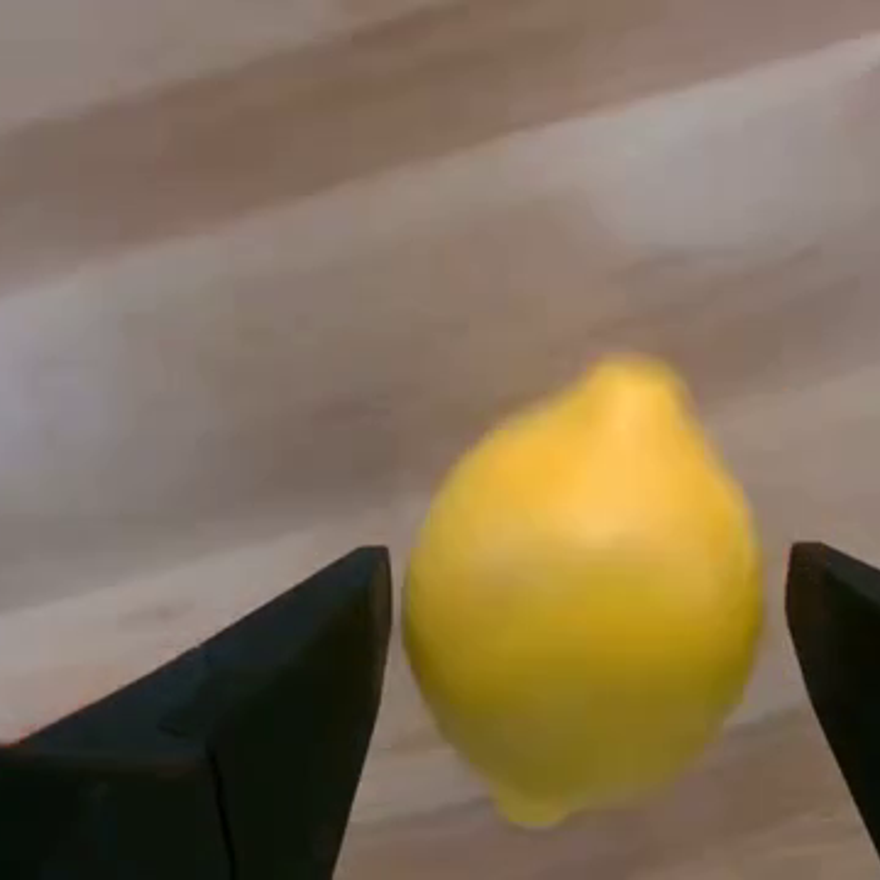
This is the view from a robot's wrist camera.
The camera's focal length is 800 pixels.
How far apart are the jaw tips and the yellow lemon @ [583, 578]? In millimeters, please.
~15 millimeters.
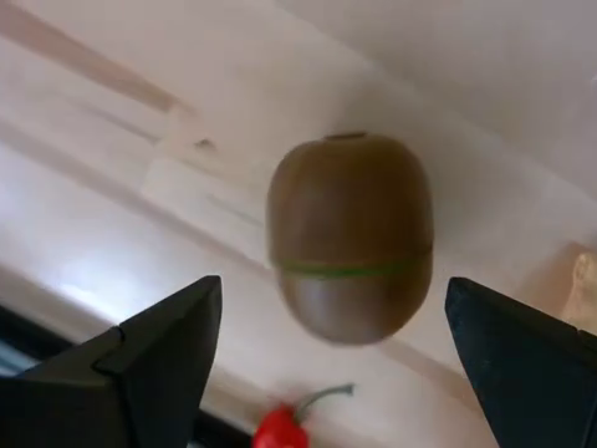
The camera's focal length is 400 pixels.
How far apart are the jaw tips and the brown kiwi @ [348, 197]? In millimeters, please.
~27 millimeters.
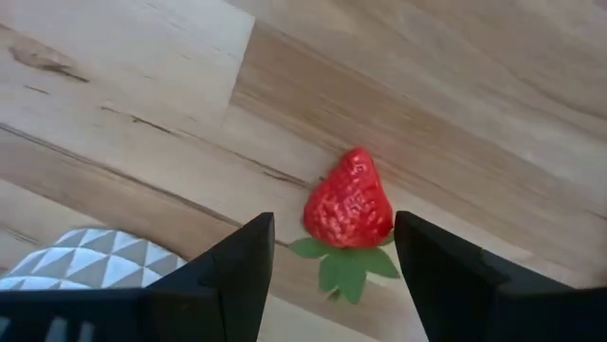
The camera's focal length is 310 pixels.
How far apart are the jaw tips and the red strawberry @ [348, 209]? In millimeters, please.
~7 millimeters.
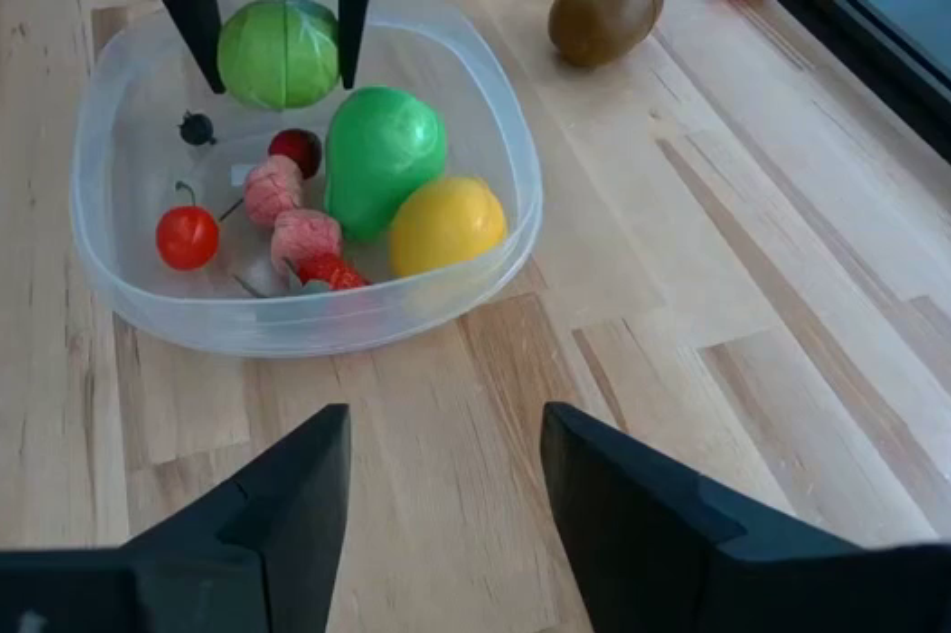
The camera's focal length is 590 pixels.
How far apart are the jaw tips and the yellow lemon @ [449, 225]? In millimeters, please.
~120 millimeters.
